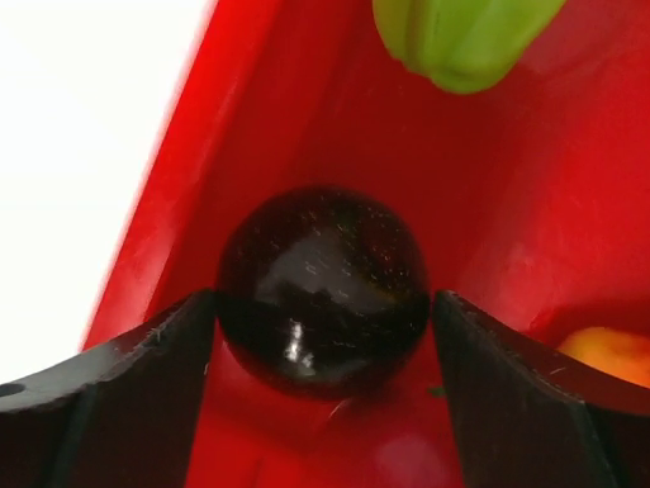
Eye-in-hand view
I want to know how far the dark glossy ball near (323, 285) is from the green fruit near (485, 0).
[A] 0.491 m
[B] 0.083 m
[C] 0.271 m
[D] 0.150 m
[B]
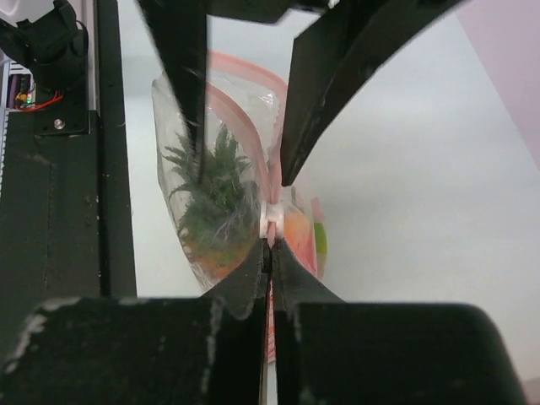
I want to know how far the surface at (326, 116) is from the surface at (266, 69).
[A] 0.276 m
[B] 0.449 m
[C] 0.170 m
[B]
